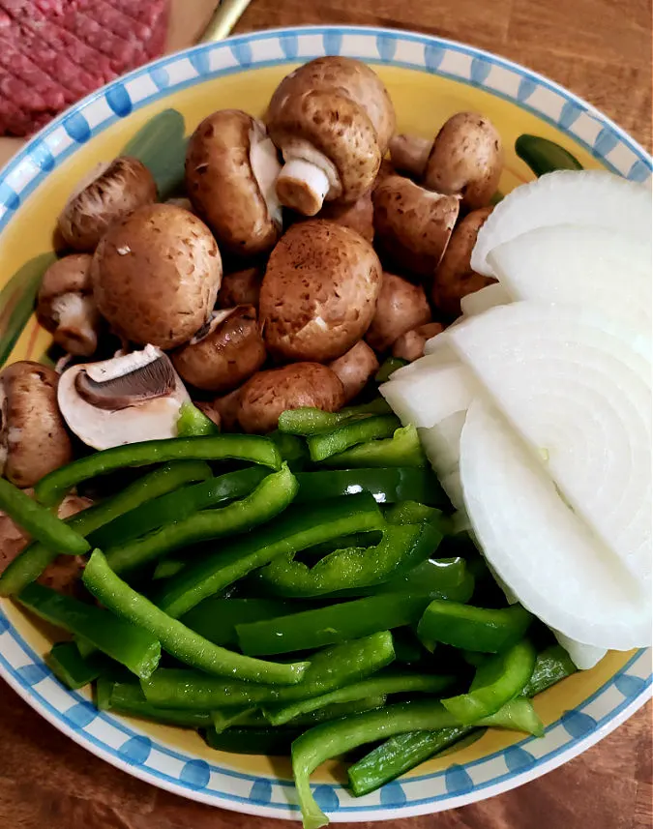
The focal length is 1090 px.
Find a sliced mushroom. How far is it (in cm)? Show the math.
Location: (122, 399)
Edges: (59, 407), (185, 390)
Size in the image = √((185 - 59)² + (407 - 390)²) = 127 px
Actual size ≈ 4.3 cm
Depth = focal length · actual size / size in the image = 1090 · 4.3 / 127 = 36.9 cm
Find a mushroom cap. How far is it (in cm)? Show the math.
Location: (230, 183)
Edges: (213, 113), (248, 254)
Size in the image = √((248 - 213)² + (254 - 113)²) = 145 px
Actual size ≈ 5.1 cm
Depth = focal length · actual size / size in the image = 1090 · 5.1 / 145 = 38.3 cm
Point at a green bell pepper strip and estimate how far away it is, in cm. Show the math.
Location: (257, 695)
Edges: (147, 698), (393, 658)
Size in the image = √((393 - 147)² + (698 - 658)²) = 249 px
Actual size ≈ 7.7 cm
Depth = focal length · actual size / size in the image = 1090 · 7.7 / 249 = 33.7 cm
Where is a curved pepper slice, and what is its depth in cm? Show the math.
Location: (156, 456)
Edges: (36, 485), (270, 440)
Size in the image = √((270 - 36)² + (485 - 440)²) = 238 px
Actual size ≈ 7.6 cm
Depth = focal length · actual size / size in the image = 1090 · 7.6 / 238 = 34.8 cm
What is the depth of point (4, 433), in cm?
36.8
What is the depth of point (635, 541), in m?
0.342
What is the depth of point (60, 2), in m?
0.469
